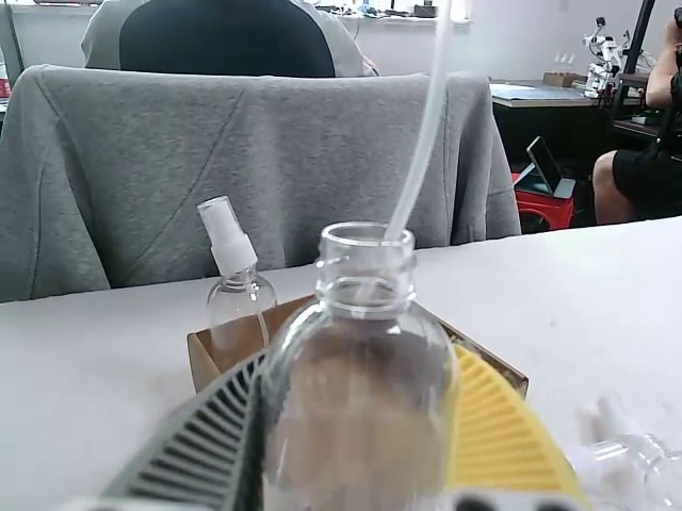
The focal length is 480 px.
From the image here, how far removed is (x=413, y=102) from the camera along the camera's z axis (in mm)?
516

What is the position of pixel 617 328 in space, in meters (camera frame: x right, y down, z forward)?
(0.262, 0.068, 0.460)

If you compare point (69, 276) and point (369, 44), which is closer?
point (69, 276)

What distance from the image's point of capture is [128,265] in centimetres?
51.4

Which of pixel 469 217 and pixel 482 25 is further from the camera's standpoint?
pixel 482 25

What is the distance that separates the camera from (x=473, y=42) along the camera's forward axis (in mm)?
2428

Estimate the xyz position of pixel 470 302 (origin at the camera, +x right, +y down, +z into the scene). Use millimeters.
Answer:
(135, 49, 508)

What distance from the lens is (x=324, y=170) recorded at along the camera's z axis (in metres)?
0.52

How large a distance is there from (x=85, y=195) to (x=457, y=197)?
423 mm

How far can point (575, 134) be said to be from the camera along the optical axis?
2104 mm

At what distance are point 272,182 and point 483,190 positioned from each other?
0.879ft

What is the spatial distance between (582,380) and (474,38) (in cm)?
239.6

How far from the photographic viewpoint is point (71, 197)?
0.46m

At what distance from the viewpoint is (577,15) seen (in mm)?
2494

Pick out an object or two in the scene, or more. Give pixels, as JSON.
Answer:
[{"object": "dip tube", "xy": [429, 130]}, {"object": "open bottle", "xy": [362, 320]}]

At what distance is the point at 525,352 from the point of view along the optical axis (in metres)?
0.43

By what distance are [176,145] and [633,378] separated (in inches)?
18.01

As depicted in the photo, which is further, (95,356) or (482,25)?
(482,25)
